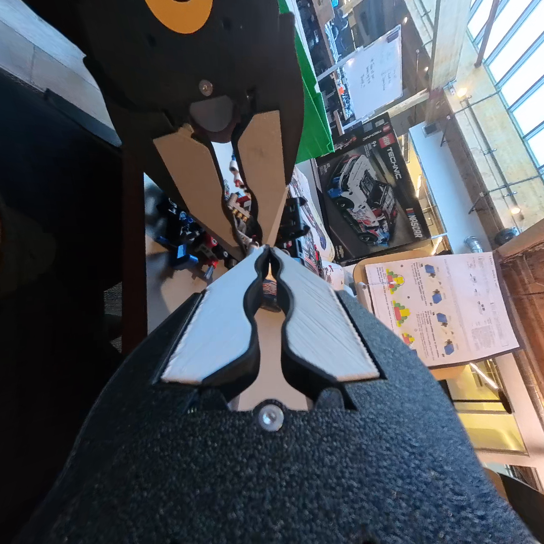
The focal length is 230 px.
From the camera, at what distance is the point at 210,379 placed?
0.064 meters

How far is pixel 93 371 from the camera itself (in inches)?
7.73

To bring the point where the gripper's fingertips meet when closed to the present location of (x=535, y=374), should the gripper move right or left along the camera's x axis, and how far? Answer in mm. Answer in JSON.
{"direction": "right", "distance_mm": 5704}

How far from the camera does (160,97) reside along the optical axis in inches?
3.94

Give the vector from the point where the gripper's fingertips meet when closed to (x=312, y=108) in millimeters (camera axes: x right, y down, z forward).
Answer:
(77, -296, 279)

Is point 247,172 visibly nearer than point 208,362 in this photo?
No

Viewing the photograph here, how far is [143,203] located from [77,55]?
125.1 cm

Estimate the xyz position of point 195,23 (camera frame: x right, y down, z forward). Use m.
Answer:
(-0.030, -0.096, 0.088)

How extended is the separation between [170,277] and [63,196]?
0.482 ft

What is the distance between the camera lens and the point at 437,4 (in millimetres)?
4275

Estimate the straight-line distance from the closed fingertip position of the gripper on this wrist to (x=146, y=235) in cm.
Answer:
10.0

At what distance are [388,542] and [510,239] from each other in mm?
7160

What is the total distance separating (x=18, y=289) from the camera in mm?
170

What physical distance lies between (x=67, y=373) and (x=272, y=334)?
0.203 meters

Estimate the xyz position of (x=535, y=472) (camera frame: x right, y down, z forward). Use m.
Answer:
(5.403, 4.098, 4.673)

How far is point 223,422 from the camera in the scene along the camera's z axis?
5.1cm

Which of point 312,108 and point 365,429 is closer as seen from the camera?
point 365,429

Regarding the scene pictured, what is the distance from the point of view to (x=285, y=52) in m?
0.102

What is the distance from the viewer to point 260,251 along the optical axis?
128 mm

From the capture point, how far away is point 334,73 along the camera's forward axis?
9.495 ft

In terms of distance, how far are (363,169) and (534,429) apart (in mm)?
7438

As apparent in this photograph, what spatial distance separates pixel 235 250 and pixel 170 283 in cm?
6.4

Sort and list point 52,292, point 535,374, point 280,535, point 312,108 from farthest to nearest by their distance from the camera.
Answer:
point 535,374
point 312,108
point 52,292
point 280,535

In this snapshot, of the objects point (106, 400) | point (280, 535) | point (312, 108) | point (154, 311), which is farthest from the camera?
point (312, 108)

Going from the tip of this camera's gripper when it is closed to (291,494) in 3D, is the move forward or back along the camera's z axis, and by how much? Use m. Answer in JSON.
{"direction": "back", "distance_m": 0.112}

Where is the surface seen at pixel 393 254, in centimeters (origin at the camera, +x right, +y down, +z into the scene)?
(34.1, -5.0, 63.8)
